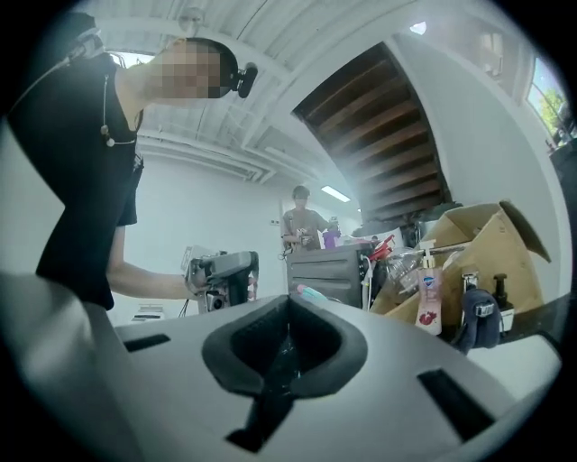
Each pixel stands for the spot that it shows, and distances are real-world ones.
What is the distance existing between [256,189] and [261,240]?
2.971ft

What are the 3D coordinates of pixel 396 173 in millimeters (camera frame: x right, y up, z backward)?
(1399, 733, -1431)

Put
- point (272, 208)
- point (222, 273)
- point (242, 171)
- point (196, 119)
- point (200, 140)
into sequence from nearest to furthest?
point (222, 273)
point (196, 119)
point (200, 140)
point (242, 171)
point (272, 208)

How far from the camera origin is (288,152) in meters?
2.005

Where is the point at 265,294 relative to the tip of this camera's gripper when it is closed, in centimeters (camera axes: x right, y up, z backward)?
(-36.8, -98.5, -193.9)

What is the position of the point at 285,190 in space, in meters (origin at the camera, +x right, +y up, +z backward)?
(-0.072, 0.793, -2.700)

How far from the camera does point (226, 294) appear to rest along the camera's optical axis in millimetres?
237

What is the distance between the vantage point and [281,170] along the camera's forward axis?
2342 mm

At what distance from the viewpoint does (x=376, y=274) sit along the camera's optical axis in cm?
57.6

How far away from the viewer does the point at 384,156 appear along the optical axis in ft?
4.409

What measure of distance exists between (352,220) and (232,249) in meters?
3.542

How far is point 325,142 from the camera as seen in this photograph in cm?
151.5

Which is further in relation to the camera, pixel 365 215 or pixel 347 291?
pixel 365 215

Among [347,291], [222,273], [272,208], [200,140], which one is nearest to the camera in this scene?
[222,273]

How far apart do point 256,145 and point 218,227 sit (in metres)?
1.331

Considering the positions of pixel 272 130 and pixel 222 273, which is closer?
pixel 222 273

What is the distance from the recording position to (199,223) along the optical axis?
1671 mm

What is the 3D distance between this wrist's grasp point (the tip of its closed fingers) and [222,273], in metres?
0.140

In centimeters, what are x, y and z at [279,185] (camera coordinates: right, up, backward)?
(-19.6, 88.6, -263.1)

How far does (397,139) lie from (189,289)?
1.976 meters

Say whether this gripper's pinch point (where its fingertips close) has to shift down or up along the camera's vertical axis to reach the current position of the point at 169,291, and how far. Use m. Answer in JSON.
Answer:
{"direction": "down", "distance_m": 0.073}

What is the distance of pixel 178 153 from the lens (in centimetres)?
145.9

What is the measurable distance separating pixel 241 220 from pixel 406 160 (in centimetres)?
238.1

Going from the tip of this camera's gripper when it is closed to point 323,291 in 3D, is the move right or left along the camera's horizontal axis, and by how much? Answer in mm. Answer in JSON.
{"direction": "right", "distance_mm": 189}

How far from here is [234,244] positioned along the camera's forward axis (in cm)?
192.2

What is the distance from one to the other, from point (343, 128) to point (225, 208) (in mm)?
1900

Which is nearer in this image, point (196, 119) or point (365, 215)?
point (196, 119)
